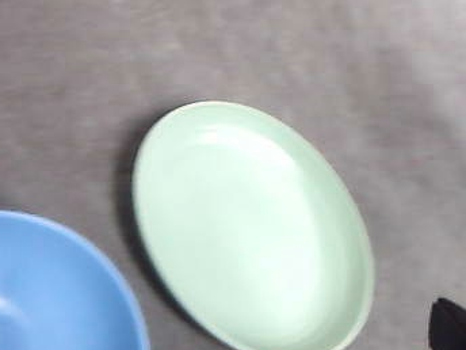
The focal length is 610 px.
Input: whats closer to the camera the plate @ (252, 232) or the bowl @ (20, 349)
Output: the bowl
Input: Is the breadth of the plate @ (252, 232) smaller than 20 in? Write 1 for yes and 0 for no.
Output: 1
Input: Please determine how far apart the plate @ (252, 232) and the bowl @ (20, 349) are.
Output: 19.2 cm
